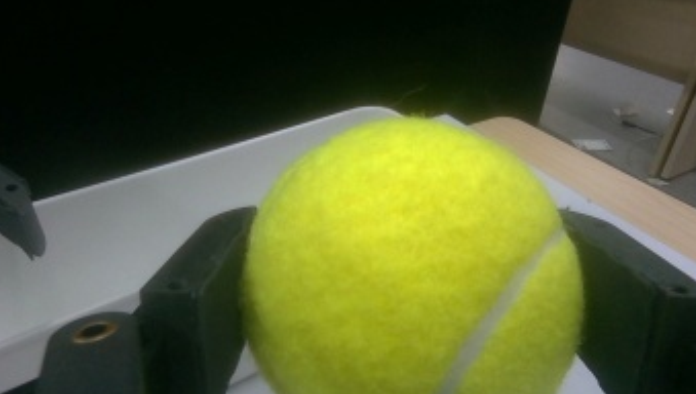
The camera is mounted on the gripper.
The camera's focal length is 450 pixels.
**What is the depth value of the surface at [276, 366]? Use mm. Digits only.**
76

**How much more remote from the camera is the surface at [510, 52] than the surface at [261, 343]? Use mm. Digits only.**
1269

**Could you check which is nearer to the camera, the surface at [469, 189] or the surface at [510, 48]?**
surface at [469, 189]

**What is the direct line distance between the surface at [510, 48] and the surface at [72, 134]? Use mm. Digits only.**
1203

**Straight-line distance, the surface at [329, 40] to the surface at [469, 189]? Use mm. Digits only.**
1187

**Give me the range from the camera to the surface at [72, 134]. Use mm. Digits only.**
1050

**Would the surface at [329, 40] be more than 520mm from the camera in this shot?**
yes

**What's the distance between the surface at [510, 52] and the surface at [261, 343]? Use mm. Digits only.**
1444

